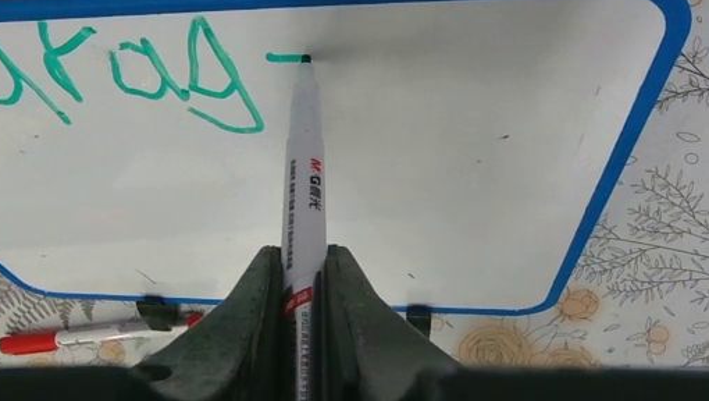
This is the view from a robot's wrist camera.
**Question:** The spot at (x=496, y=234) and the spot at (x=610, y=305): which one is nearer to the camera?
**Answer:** Pretty sure it's the spot at (x=496, y=234).

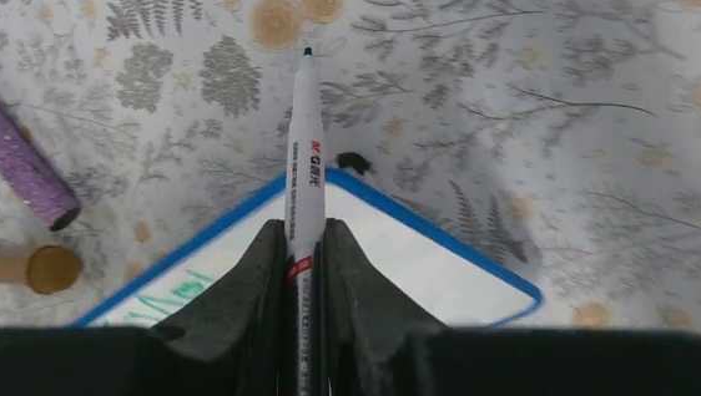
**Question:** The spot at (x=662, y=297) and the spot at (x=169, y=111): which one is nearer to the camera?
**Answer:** Pretty sure it's the spot at (x=662, y=297).

